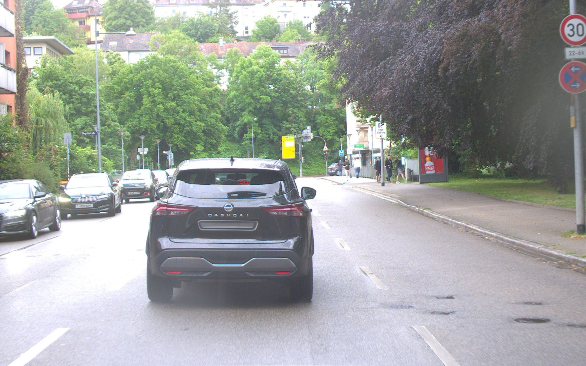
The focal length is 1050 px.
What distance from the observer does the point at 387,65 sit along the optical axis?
39.9 meters

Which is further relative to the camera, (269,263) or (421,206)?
(421,206)

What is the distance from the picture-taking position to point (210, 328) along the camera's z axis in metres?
10.0

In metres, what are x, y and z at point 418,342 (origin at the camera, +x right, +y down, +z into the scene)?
(1.12, 1.42, 9.12)

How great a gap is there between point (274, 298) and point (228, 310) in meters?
0.52

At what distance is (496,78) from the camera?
38563 millimetres

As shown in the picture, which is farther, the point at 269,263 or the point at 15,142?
the point at 15,142

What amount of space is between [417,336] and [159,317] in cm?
279

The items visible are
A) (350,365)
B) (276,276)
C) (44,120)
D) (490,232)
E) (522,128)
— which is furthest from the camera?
(44,120)

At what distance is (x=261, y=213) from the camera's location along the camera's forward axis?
10596 millimetres

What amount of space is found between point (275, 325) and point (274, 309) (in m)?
0.68

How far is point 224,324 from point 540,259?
865cm

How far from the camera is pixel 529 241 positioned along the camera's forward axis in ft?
64.8

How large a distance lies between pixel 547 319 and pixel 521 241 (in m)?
10.1

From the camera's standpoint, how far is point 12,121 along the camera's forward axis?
44508 mm

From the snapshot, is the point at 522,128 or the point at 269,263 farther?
the point at 522,128

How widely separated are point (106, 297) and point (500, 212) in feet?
59.9

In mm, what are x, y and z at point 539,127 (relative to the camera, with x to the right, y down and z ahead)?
(7930, -1648, 33396)

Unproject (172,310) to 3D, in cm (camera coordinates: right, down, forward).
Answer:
(-124, 137, 1095)

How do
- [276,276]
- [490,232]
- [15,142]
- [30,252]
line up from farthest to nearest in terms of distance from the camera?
[15,142] > [490,232] > [30,252] > [276,276]

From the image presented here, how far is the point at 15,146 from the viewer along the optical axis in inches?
1754

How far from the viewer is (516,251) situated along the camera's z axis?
61.6ft

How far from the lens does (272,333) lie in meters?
9.83
